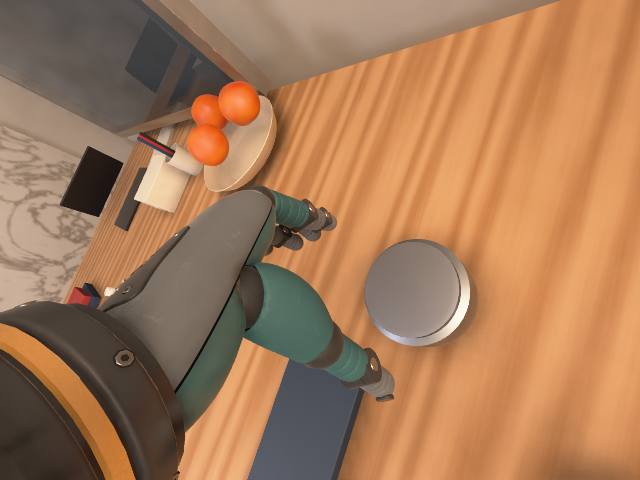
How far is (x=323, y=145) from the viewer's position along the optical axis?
1.856 feet

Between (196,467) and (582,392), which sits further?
(196,467)

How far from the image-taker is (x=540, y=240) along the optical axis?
29.9 cm

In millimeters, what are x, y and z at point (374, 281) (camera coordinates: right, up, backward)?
(62, -47, -322)

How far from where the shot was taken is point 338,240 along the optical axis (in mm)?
466

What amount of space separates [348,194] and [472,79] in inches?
9.47

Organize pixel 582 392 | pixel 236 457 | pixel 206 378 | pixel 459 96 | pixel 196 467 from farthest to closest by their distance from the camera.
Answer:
pixel 196 467
pixel 236 457
pixel 459 96
pixel 582 392
pixel 206 378

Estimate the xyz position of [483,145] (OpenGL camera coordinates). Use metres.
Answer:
(0.211, 0.122, -0.368)

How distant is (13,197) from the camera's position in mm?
1867

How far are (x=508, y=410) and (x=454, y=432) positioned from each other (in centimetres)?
5.8

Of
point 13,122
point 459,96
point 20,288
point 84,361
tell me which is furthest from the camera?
point 20,288

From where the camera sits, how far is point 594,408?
240mm

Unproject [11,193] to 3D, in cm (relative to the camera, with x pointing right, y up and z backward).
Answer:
(-200.9, 30.3, -185.8)

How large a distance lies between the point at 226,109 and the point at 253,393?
0.536 m

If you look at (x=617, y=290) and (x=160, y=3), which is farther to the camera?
(x=160, y=3)

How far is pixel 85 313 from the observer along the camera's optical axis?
6.2 centimetres

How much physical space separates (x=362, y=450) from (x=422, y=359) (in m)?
0.133

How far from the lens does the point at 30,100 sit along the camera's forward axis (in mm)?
1869

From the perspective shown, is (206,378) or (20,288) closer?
(206,378)

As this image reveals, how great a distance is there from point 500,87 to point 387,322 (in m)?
0.344

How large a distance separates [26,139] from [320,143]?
92.98 inches

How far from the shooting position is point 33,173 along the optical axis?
6.283 feet

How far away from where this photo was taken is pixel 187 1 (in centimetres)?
55.4
